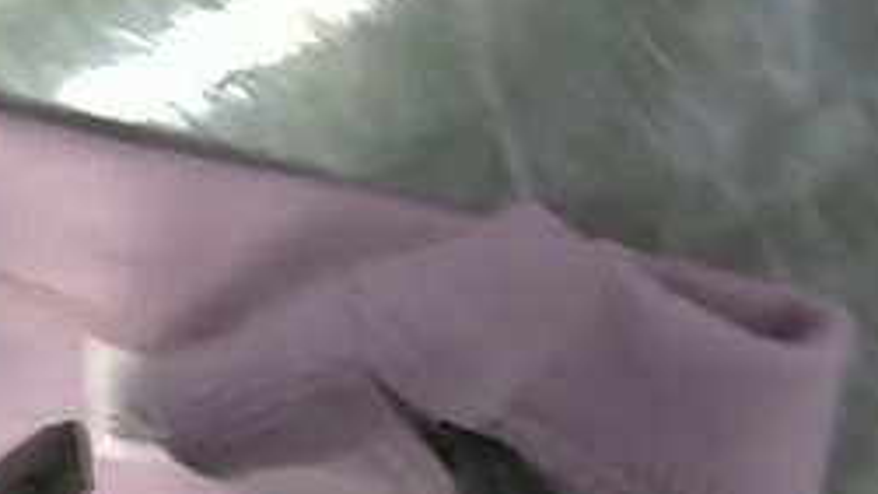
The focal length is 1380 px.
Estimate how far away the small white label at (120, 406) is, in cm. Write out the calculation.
True span ≈ 1.4 cm
Endpoints: (108, 344), (131, 458)
Span in the image = √((131 − 108)² + (458 − 344)²) = 116 px
Distance from the camera = focal length × true span / span in the image = 1380 × 1.4 / 116 = 16.7 cm
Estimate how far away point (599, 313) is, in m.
0.138
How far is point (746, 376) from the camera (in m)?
0.137
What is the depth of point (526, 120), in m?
0.139
